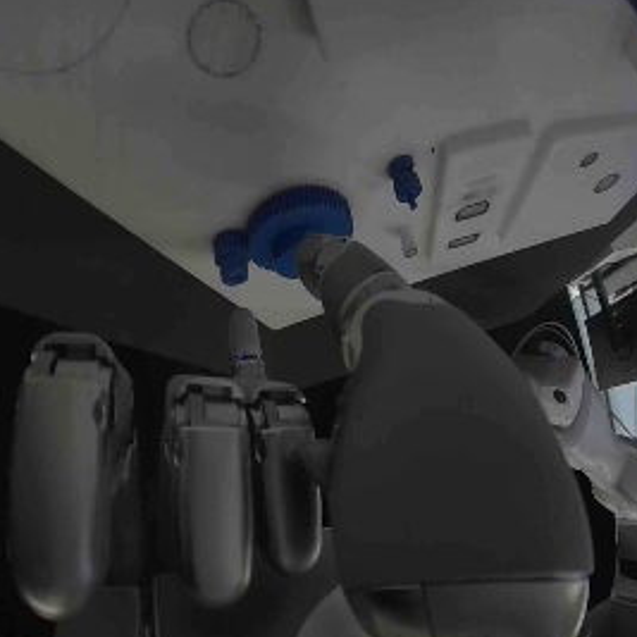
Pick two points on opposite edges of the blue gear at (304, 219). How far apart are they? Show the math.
True span ≈ 5.4 cm
Edges: (253, 260), (337, 194)
Apparent span = √((337 - 253)² + (260 - 194)²) = 107 px
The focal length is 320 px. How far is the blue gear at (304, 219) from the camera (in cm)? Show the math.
Distance from the camera = focal length · true span / apparent span = 320 · 5.4 / 107 = 16.1 cm
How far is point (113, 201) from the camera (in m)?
0.126
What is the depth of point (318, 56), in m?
0.094
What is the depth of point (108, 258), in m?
0.165
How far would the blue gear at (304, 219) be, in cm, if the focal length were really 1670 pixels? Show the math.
Distance from the camera = focal length · true span / apparent span = 1670 · 5.4 / 107 = 84.3 cm
